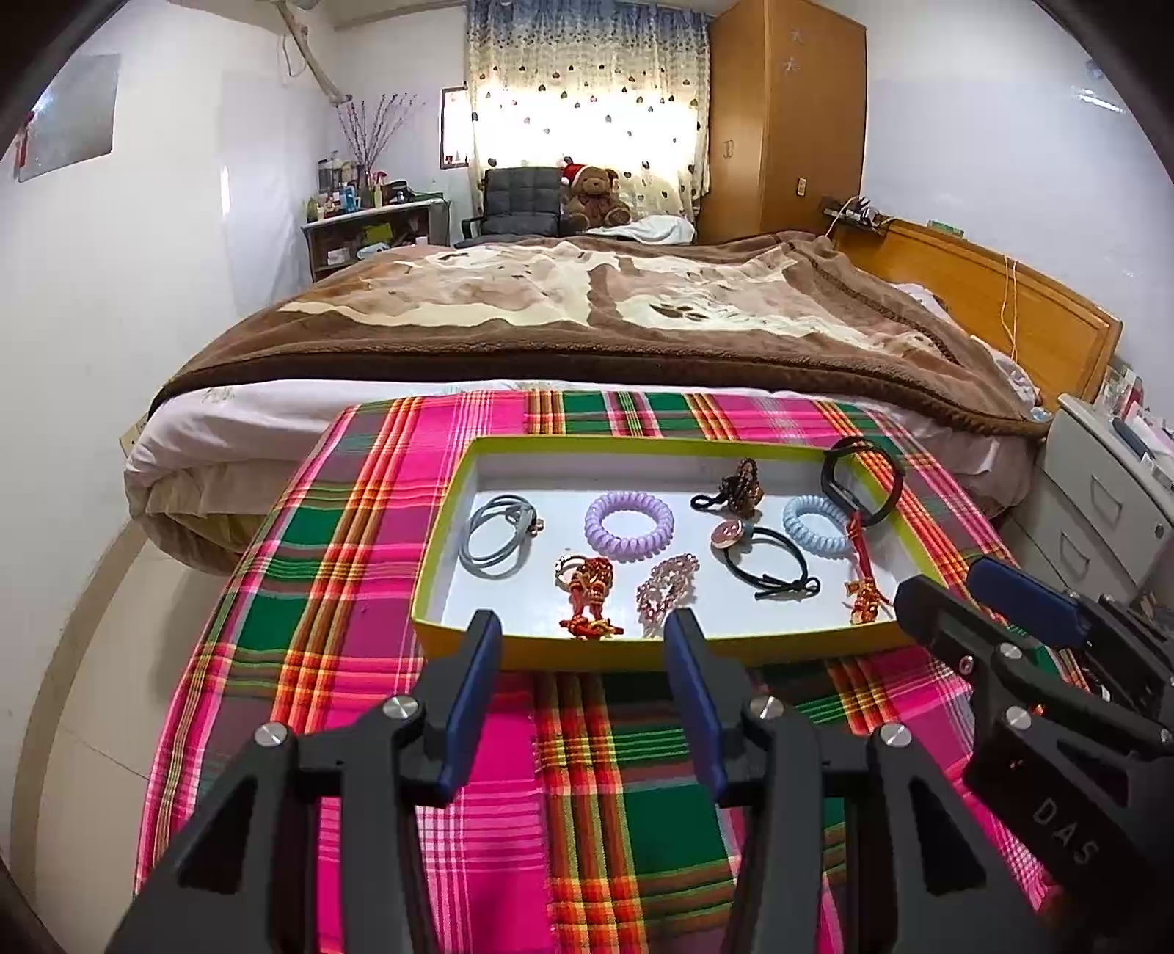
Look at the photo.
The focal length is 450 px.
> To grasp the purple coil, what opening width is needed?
2.0 inches
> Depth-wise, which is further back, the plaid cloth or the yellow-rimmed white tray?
the yellow-rimmed white tray
